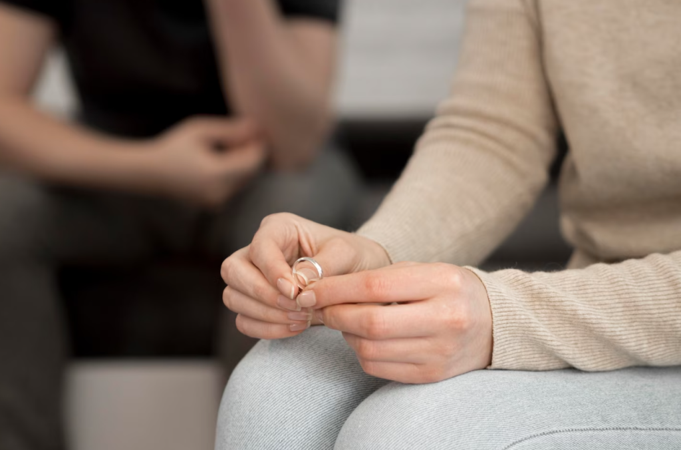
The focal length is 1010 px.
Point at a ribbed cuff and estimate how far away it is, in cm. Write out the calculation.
Location: (515, 326)
Opposite edges: (493, 273), (533, 369)
Size in pixels = √((533 - 493)² + (369 - 273)²) = 104 px
Actual size ≈ 6.7 cm
Depth = focal length · actual size / size in pixels = 1010 · 6.7 / 104 = 65.1 cm
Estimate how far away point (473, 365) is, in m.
0.646
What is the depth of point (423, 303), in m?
0.615
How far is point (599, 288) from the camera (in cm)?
66.2
